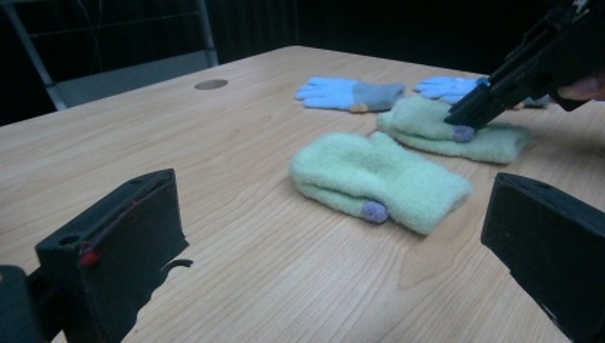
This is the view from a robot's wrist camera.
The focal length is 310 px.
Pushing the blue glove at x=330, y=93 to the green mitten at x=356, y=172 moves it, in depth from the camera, closer
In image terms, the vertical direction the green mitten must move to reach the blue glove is up.
